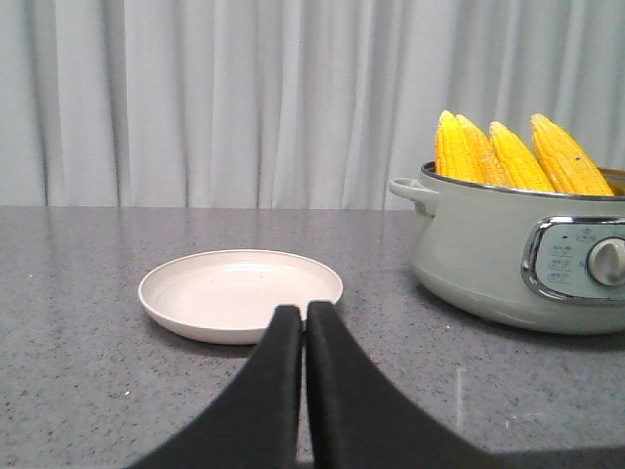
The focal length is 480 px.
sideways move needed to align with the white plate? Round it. Centering the tool tip on the white plate calls for a sideways translation of 8 cm left.
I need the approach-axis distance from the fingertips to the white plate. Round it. Counting only the direction the gripper points, the white plate is ahead of the jaw tips by 32 cm.
